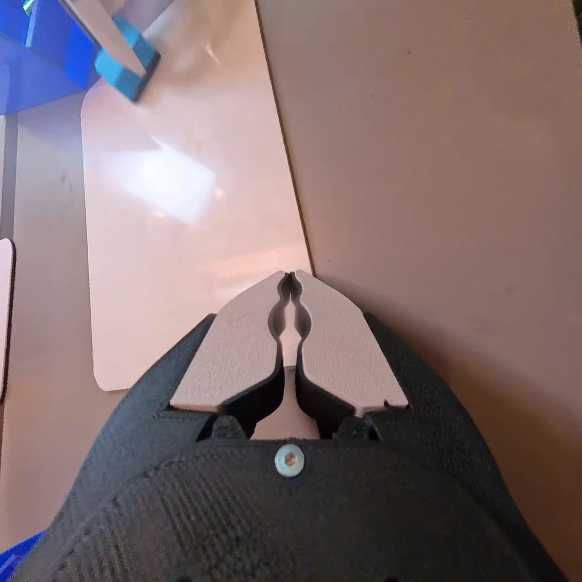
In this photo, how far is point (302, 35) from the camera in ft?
0.524

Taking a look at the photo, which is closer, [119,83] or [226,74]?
[226,74]

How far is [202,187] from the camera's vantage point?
0.189 metres

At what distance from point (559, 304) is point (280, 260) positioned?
0.426 ft

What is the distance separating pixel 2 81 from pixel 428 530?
1.726 ft

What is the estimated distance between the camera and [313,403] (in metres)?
0.072

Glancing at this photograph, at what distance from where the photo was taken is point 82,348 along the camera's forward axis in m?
0.247

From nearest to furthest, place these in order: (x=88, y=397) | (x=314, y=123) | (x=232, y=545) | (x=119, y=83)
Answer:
1. (x=232, y=545)
2. (x=314, y=123)
3. (x=119, y=83)
4. (x=88, y=397)

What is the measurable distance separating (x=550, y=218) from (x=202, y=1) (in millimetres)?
294

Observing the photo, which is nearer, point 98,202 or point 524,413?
point 524,413

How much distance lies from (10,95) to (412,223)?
1.705ft

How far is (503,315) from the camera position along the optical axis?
106 mm

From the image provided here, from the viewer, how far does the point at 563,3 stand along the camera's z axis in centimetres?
10.4

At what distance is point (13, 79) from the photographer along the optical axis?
0.283 meters

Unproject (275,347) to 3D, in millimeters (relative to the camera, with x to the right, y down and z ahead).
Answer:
(-5, 18, 80)

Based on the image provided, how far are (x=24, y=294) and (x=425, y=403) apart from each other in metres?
0.451

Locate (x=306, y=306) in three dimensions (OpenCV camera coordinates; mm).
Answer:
(6, 6, 100)

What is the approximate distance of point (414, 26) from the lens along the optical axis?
13.0cm

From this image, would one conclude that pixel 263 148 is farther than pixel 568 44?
Yes

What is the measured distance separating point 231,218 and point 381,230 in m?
0.102

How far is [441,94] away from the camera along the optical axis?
12.2cm

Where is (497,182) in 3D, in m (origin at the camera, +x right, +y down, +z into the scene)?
(0.092, -0.049, 0.110)

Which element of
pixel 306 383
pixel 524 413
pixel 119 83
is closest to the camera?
pixel 306 383
